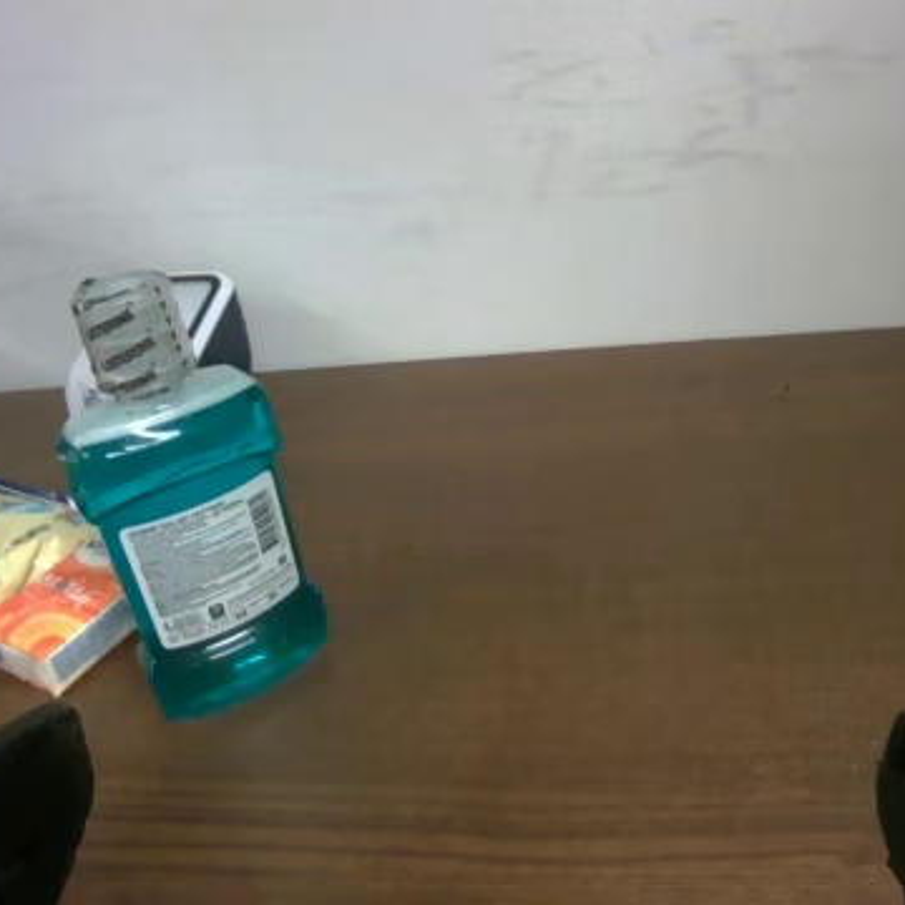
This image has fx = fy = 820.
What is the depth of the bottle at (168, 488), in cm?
28.1
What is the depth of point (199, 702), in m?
0.33
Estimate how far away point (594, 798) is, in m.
0.28
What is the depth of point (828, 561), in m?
0.38
